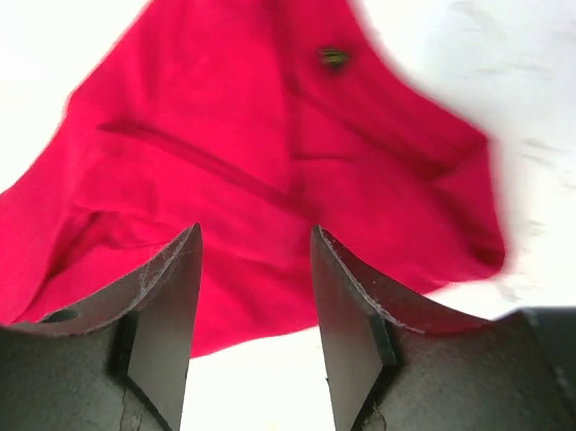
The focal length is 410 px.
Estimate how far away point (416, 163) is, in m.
0.184
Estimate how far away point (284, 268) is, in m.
0.225
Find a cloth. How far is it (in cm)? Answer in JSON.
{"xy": [242, 160], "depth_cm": 23.7}
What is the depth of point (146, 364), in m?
0.077
